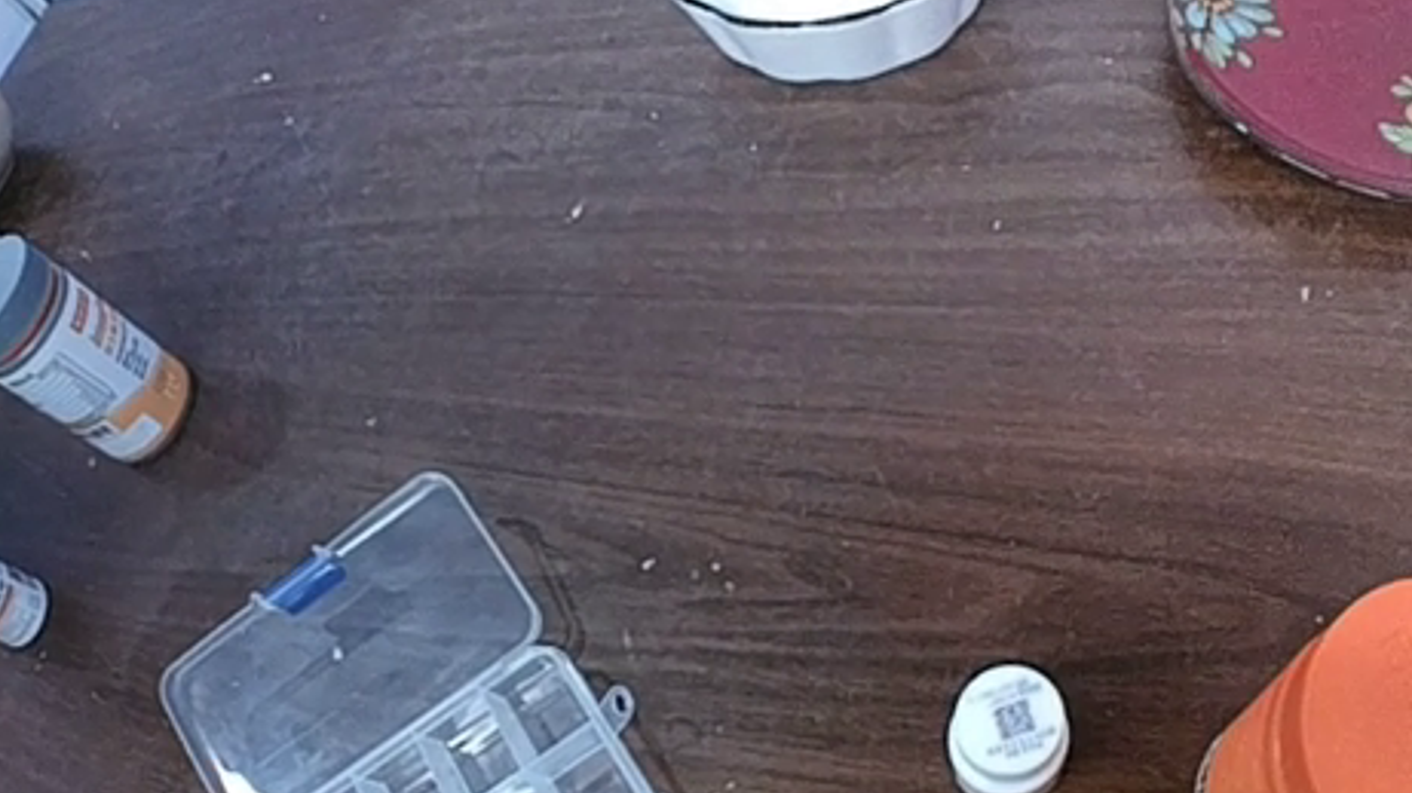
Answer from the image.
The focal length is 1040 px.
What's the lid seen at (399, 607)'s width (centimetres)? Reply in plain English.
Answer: Side to side, the width of the lid seen at (399, 607) is about 6.3 centimetres.
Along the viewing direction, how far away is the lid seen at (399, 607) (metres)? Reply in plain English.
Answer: From the viewpoint of this photo, the lid seen at (399, 607) is 0.344 metres away.
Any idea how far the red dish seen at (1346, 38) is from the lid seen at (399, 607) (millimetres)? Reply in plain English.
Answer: The real-world distance between the red dish seen at (1346, 38) and the lid seen at (399, 607) is approximately 405 millimetres.
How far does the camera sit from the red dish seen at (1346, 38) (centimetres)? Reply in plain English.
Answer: Measured from the camera, the red dish seen at (1346, 38) is 28.8 centimetres away.
